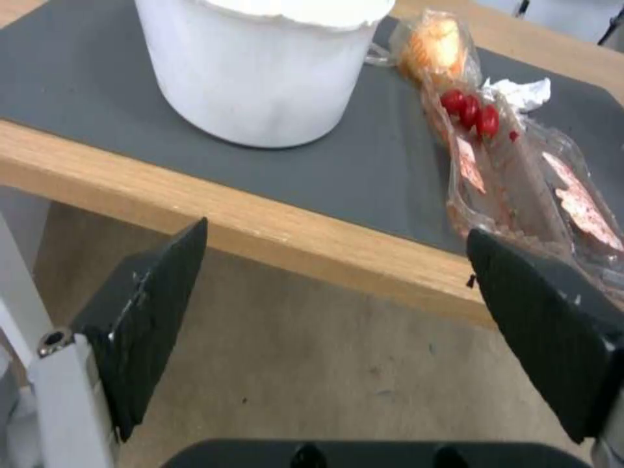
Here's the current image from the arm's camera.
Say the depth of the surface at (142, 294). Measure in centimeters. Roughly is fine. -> 8
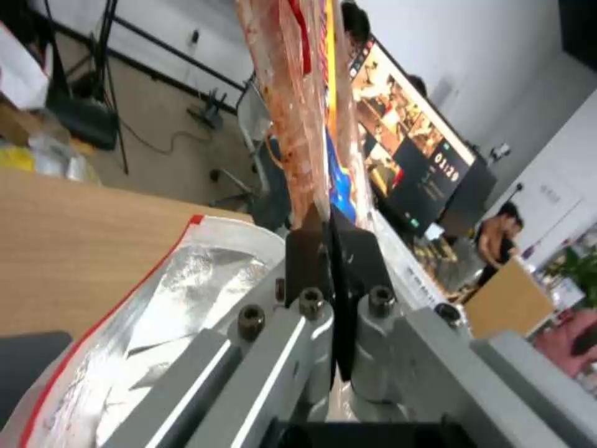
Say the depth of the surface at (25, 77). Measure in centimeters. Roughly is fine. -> 136
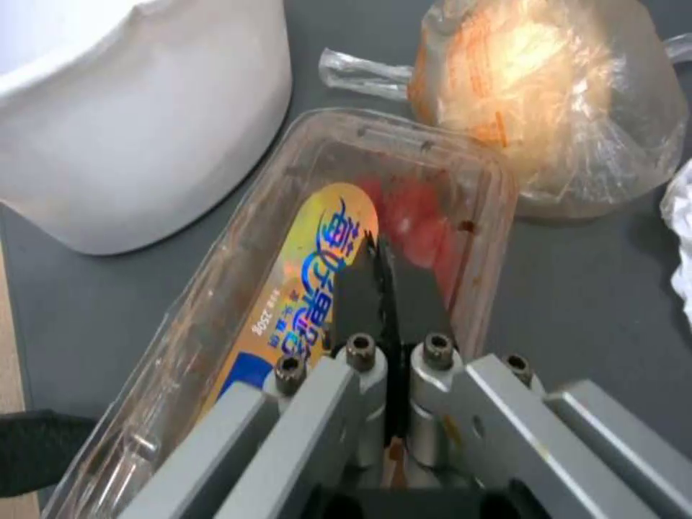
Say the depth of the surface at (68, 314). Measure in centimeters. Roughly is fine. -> 19
